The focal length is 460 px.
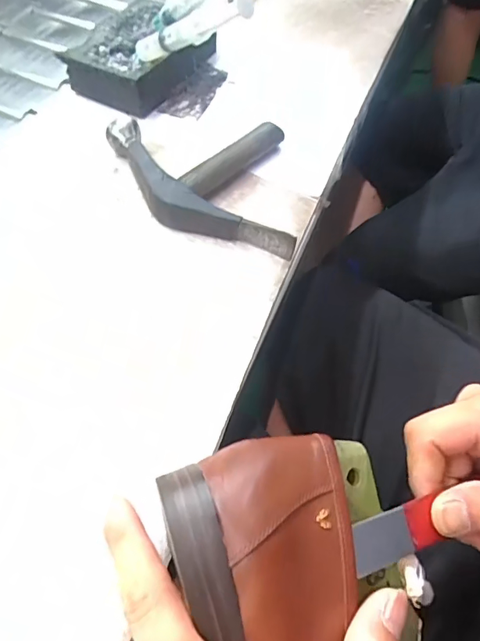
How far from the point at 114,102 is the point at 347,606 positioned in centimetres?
39.8

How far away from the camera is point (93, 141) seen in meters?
0.411

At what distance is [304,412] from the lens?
497mm

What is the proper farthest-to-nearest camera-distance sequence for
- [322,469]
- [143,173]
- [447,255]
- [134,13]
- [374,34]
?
[447,255], [374,34], [134,13], [143,173], [322,469]

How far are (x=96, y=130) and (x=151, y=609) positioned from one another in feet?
1.245

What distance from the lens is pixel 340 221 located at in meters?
0.954

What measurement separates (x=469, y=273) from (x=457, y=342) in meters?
0.221

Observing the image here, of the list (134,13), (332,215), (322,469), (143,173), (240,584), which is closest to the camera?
(240,584)

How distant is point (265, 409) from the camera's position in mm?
455

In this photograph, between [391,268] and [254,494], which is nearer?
[254,494]

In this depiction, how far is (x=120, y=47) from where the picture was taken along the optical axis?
1.303 feet

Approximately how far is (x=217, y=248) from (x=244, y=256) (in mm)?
21

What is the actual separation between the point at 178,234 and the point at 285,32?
0.232 metres

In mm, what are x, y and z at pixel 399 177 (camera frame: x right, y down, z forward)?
(305, -274, 876)

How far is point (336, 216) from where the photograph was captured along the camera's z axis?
0.943 meters

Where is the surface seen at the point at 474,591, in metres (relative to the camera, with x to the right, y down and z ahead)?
(0.153, 0.177, 0.299)

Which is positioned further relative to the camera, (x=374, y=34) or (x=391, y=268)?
(x=391, y=268)

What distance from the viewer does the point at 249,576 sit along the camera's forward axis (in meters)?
0.178

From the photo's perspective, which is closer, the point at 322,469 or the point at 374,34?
the point at 322,469

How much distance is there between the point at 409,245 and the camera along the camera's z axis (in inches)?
25.78

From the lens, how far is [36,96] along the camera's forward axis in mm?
496

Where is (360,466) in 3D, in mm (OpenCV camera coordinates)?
(58, 71, 221)

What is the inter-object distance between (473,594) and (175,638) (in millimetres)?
230
